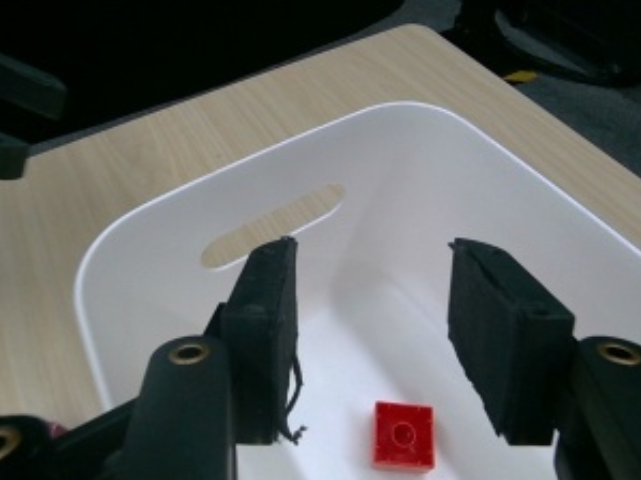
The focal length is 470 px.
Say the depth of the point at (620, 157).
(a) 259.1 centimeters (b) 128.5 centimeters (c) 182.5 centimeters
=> b
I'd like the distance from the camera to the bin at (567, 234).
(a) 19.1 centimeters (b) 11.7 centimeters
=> a
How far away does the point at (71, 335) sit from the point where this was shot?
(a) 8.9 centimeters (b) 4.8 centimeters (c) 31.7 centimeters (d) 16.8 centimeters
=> c
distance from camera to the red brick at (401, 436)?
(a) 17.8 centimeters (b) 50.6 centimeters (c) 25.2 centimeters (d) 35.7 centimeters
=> c
